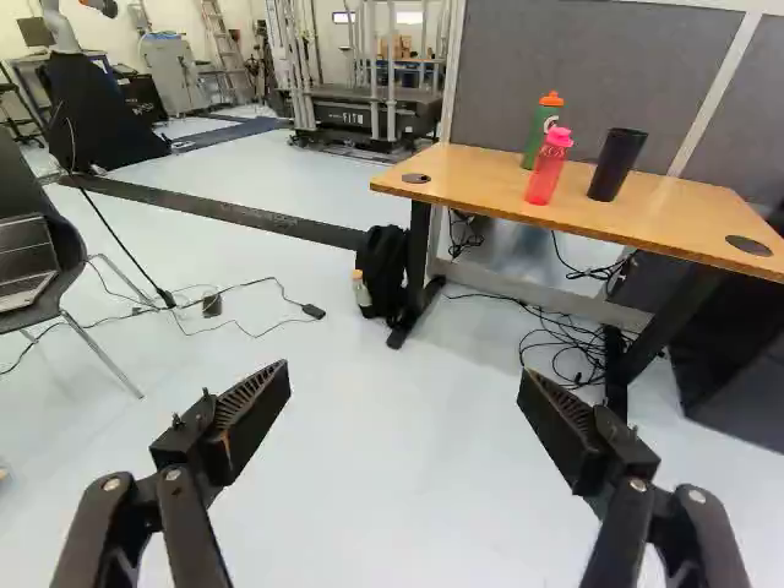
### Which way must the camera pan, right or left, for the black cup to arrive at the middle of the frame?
right

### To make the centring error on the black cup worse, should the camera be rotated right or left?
left

